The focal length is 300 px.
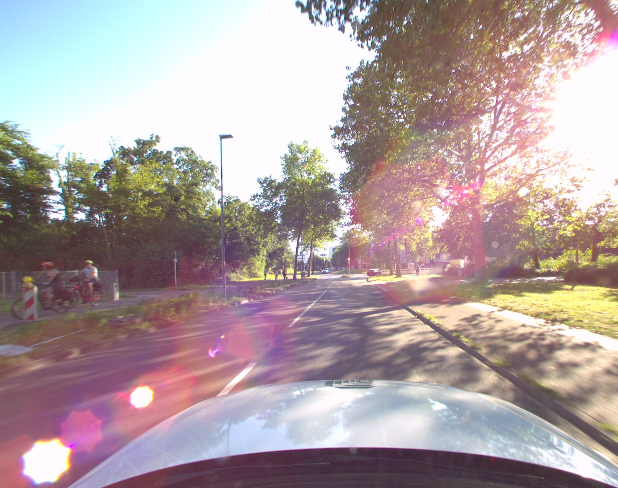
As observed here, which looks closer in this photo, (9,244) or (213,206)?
(9,244)

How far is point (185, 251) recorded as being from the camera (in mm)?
33009

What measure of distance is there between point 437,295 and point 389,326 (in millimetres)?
8057

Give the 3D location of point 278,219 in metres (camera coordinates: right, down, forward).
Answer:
(-3.53, -2.96, 38.43)

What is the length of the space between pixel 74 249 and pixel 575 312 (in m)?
33.8

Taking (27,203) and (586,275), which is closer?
(586,275)

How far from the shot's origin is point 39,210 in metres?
32.1

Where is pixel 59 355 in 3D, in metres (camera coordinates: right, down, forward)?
(-4.50, 2.04, 5.93)

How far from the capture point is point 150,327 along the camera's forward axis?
8375 mm

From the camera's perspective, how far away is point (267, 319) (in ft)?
29.5

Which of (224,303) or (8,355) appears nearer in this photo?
(8,355)

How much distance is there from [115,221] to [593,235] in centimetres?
5065

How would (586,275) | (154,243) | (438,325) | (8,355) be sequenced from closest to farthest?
(8,355)
(438,325)
(586,275)
(154,243)

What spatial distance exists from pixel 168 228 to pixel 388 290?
816 inches

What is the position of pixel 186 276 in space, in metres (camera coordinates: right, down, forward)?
(-11.80, 3.23, 30.96)

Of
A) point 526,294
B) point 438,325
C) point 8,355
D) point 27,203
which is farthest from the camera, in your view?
point 27,203

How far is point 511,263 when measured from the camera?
27427 mm

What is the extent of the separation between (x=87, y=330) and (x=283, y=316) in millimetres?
4793

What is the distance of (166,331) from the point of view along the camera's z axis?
7843 mm

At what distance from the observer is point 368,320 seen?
8309 mm

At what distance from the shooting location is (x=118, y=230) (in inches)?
1254

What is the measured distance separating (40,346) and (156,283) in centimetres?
2253

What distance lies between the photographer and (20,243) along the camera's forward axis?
1123 inches
